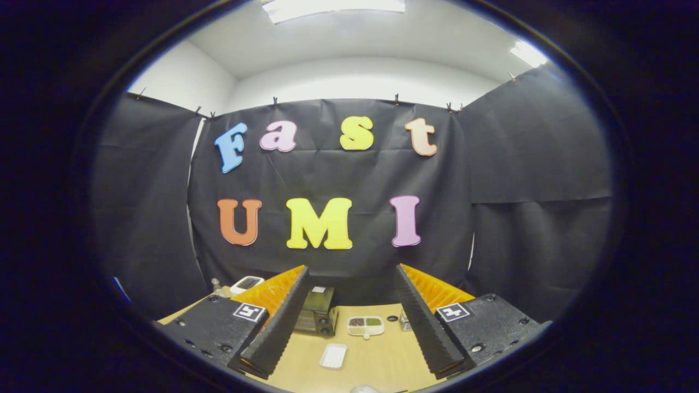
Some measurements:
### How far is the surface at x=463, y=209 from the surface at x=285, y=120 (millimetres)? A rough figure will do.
1244

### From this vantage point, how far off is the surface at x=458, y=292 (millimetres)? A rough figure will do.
84

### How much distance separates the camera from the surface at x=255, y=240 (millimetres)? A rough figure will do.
857

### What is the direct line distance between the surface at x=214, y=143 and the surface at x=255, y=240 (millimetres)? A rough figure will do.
856

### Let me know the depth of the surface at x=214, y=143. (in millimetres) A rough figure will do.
894

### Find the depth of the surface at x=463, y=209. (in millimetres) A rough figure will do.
869

